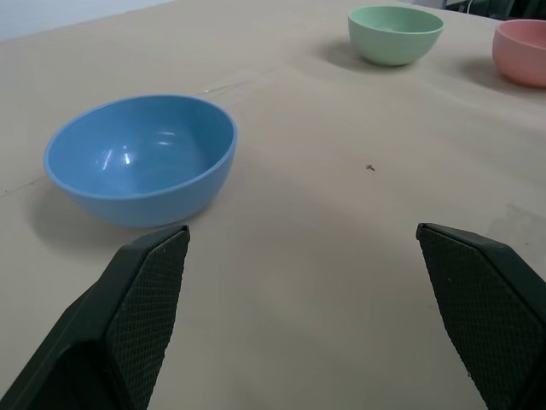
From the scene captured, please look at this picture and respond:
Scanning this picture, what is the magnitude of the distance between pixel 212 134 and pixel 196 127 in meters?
0.02

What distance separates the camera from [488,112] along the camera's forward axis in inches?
15.00

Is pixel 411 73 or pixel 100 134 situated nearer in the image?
pixel 100 134

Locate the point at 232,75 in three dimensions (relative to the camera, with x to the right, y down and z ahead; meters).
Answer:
(-0.053, -0.171, 0.437)

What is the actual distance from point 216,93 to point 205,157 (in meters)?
0.15

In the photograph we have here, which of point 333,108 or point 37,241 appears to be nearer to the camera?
point 37,241

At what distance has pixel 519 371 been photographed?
0.06m

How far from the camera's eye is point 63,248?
0.758 feet

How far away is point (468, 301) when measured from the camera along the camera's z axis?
0.08 m

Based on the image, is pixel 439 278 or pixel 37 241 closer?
pixel 439 278

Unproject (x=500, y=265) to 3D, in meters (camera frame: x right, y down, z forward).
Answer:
(0.048, 0.012, 0.070)

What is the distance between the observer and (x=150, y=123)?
28.4 centimetres

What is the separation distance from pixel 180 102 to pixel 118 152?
0.215 ft

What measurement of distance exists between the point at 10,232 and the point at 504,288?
294mm

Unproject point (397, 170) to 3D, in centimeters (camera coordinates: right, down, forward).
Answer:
(11.1, -3.2, 30.1)

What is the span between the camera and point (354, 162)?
0.31 metres

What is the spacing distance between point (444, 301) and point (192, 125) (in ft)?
0.81

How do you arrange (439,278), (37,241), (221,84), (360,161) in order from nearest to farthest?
(439,278) < (37,241) < (360,161) < (221,84)

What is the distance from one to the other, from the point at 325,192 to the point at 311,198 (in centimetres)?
1.4

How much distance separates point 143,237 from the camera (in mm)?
86

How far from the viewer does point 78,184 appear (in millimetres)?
233

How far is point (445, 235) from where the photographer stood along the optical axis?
8.9cm

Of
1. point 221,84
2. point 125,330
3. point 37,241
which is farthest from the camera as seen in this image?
point 221,84
